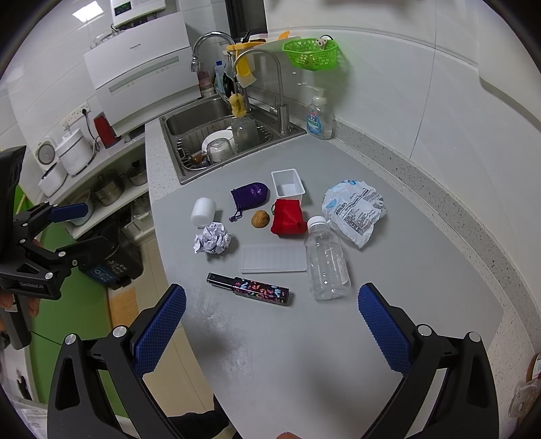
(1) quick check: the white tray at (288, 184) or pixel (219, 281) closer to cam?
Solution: Pixel (219, 281)
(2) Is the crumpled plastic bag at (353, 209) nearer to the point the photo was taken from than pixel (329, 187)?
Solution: Yes
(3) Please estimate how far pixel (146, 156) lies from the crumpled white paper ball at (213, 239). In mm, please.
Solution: About 553 mm
